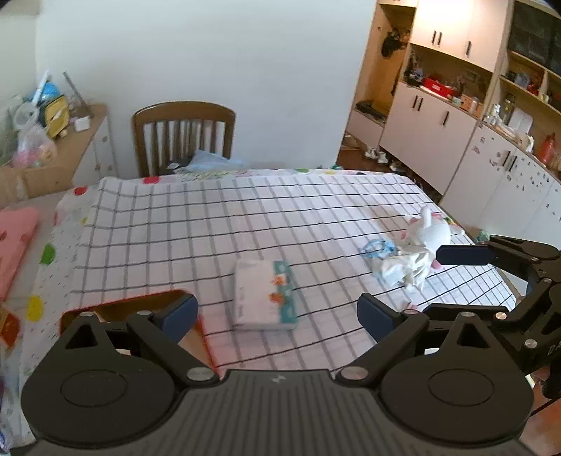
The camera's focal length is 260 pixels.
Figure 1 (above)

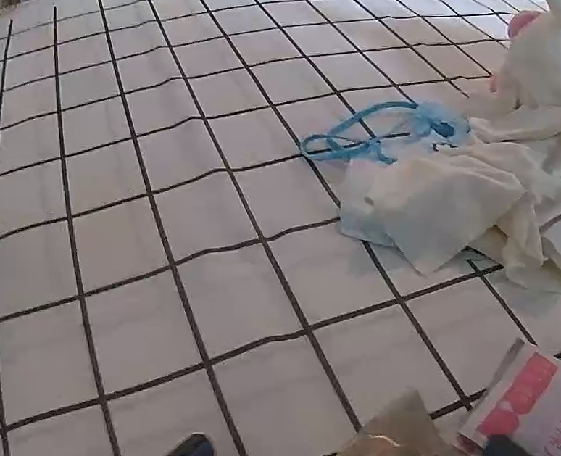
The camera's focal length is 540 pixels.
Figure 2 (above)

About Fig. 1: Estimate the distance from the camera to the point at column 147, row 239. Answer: approximately 43 centimeters
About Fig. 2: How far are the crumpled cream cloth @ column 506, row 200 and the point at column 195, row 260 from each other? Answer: approximately 13 centimeters
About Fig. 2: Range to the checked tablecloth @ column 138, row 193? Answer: approximately 24 centimeters
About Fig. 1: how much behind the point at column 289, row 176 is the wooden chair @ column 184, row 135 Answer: approximately 42 centimeters
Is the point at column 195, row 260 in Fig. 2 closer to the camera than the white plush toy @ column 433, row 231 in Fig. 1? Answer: yes
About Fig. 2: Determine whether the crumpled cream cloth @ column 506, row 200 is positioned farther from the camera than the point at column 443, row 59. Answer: no
